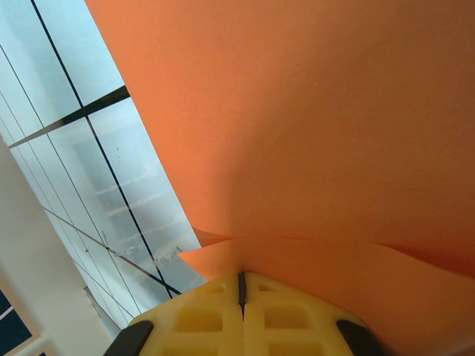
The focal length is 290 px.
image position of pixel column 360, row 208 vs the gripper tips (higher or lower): higher
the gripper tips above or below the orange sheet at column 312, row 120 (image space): below
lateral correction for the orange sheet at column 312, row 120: right
